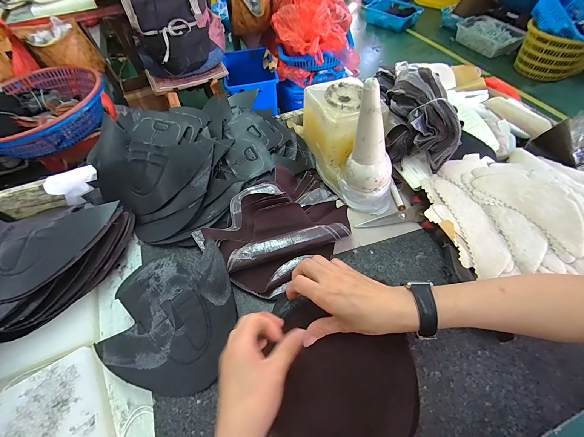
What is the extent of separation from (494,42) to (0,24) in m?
2.770

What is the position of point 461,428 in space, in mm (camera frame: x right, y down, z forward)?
(175, 217, 277)

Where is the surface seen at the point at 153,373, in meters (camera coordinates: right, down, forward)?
(-0.163, 0.182, 0.316)

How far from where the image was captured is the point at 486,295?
0.270 meters

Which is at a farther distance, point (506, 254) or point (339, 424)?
point (506, 254)

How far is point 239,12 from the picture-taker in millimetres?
1274

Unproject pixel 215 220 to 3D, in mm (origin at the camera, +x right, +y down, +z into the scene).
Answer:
(-118, 3, 418)

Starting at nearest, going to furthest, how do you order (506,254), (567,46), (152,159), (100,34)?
(506,254)
(152,159)
(567,46)
(100,34)

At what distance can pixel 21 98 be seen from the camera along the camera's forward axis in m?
1.070

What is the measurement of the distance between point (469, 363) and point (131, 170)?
0.549m

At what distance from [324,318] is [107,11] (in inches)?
60.57

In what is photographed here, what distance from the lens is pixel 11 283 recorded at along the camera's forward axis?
13.61 inches

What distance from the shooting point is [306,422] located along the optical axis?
28.5 cm

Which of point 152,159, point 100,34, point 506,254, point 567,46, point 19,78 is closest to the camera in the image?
point 506,254

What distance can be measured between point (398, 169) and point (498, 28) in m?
2.403

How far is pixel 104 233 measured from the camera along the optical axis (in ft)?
1.324

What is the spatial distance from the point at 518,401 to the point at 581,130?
1.382 feet

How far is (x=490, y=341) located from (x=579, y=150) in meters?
0.356

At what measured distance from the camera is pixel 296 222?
403 millimetres

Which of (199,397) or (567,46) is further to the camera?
(567,46)

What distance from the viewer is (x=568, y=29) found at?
5.503 feet

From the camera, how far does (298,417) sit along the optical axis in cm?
28.7
